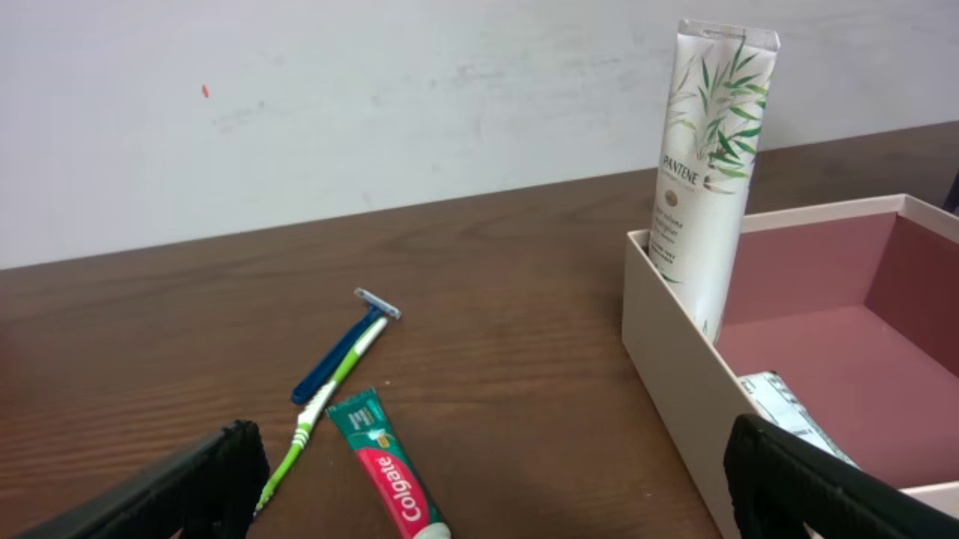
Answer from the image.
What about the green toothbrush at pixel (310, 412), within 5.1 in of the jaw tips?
no
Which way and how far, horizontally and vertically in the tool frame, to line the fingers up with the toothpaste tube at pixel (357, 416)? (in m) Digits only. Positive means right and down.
[-0.081, 0.151]
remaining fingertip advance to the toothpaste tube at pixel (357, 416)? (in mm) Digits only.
169
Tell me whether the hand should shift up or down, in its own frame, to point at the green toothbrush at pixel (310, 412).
down
